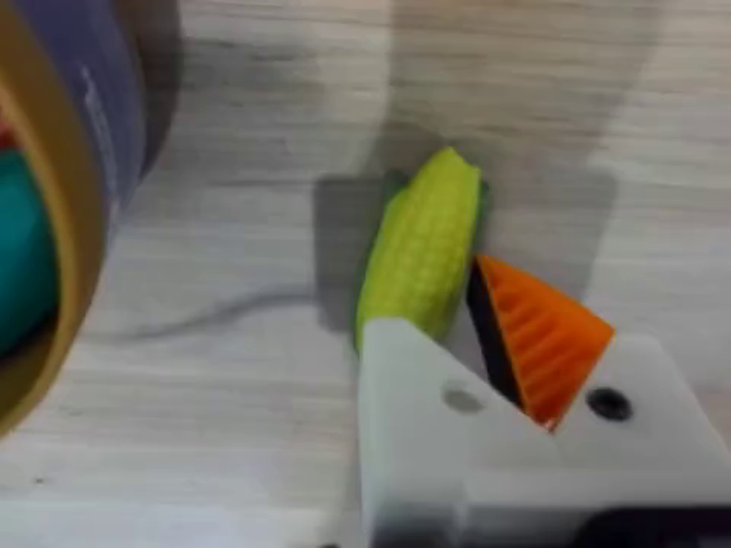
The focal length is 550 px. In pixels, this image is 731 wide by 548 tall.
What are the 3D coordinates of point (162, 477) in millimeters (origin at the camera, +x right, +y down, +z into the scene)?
(-95, 95, 253)

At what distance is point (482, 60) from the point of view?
7.12 inches

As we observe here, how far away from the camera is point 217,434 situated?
0.803 feet

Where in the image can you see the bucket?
(84, 198)

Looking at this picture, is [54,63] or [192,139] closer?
[54,63]

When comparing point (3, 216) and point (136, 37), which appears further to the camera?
point (136, 37)

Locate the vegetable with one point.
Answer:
(421, 245)

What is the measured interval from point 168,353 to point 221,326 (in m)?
0.026

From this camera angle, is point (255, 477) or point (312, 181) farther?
point (255, 477)

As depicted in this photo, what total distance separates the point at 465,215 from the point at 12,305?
0.457 ft

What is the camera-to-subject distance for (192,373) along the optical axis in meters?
0.229

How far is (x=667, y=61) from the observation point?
18.6 cm

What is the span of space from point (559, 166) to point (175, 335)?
159 mm

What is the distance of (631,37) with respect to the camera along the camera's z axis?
181 mm

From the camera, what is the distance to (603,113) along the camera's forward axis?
0.632ft

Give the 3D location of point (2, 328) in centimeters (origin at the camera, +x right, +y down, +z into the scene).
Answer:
(-8.1, 1.2, 11.9)

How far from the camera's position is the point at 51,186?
8.5cm

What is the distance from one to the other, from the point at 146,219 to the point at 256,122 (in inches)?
2.12

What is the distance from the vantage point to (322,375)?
23.5 cm
